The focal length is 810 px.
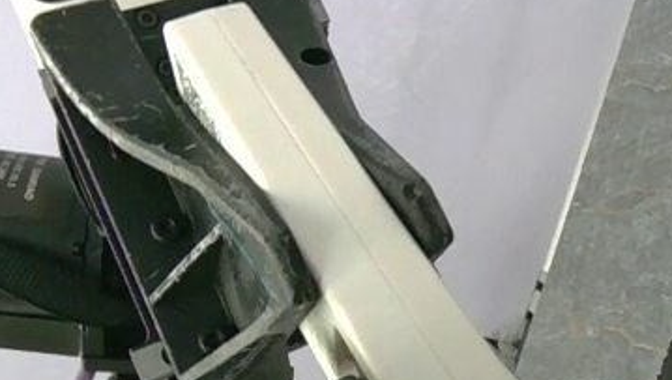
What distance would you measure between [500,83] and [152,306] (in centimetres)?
56.7

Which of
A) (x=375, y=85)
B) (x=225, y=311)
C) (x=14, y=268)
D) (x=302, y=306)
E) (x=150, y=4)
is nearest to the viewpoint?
(x=302, y=306)

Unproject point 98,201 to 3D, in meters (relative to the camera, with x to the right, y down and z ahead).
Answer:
(-0.060, 0.004, 0.225)

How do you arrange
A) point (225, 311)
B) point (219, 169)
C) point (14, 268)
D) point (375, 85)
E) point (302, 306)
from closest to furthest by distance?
1. point (302, 306)
2. point (219, 169)
3. point (225, 311)
4. point (14, 268)
5. point (375, 85)

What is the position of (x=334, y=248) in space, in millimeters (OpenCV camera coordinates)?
(0, 10, 143)

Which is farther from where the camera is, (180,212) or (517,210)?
(517,210)

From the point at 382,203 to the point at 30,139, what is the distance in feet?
1.888

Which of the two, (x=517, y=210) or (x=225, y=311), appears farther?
(x=517, y=210)

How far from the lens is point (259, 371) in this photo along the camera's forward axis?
5.11 inches

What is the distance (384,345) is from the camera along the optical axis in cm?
13.0

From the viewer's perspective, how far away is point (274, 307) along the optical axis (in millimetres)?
146

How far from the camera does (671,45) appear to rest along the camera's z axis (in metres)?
0.575

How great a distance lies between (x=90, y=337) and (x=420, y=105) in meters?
0.457

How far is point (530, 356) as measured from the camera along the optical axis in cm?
66.5

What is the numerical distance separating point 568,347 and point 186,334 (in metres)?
0.470

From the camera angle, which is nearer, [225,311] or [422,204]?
[422,204]

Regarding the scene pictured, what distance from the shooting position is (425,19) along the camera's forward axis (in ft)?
2.305

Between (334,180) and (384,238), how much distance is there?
1.7 cm

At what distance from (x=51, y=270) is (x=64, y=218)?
19 mm

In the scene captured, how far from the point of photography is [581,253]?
0.628 m

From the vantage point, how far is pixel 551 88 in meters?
0.731

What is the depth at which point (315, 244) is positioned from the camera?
0.144 metres

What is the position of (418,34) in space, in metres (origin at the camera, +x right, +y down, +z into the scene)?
(0.073, -0.132, 0.704)
